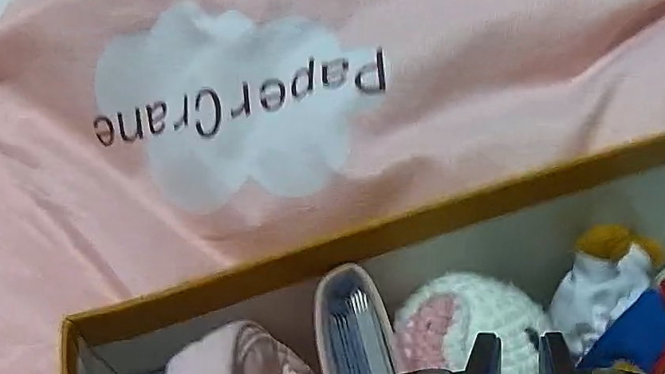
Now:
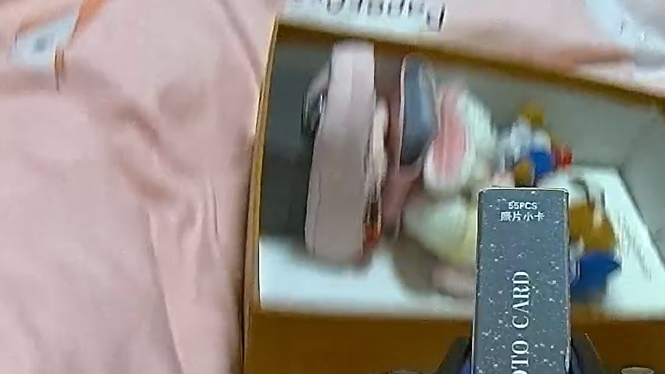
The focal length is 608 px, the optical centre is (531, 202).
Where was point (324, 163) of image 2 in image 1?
out of view
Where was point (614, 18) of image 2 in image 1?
out of view
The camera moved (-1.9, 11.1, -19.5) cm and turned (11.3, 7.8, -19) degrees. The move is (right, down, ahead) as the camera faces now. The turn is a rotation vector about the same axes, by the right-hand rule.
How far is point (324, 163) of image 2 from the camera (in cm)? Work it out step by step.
In image 1: out of view, so can't triangulate
Depth by eye: about 28.6 cm
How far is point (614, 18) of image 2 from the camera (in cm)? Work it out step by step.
In image 1: out of view, so can't triangulate
Depth by eye: about 60.9 cm
